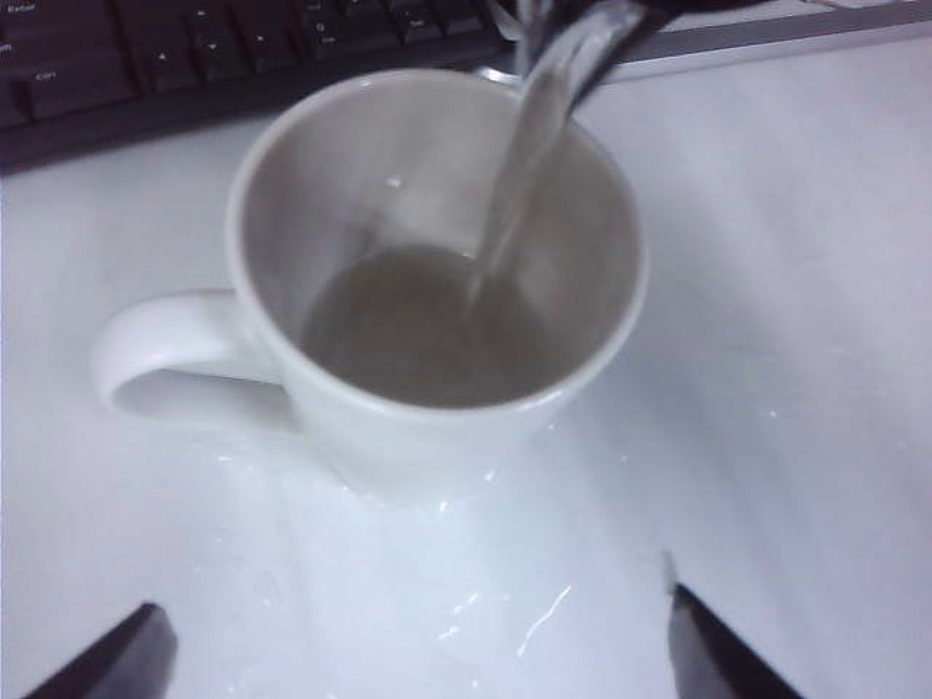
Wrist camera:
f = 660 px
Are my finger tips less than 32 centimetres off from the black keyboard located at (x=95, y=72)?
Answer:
Yes.
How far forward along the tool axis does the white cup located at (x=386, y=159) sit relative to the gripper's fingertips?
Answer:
10.3 centimetres.
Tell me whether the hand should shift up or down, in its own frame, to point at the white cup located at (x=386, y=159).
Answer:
Up.
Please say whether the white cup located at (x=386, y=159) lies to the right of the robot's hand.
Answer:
No.
